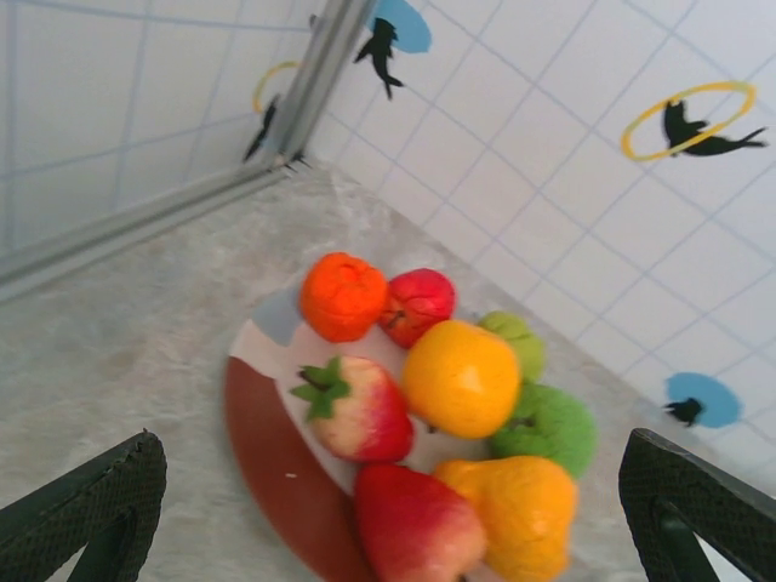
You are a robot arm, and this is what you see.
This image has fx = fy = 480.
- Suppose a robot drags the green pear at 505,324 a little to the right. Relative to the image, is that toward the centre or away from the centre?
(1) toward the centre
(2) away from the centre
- 2
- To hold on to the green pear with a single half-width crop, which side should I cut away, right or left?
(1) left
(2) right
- 1
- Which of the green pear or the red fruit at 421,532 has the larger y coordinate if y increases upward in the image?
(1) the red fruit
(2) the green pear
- 2
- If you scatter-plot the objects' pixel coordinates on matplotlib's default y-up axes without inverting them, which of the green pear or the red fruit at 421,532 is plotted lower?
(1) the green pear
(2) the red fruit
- 1
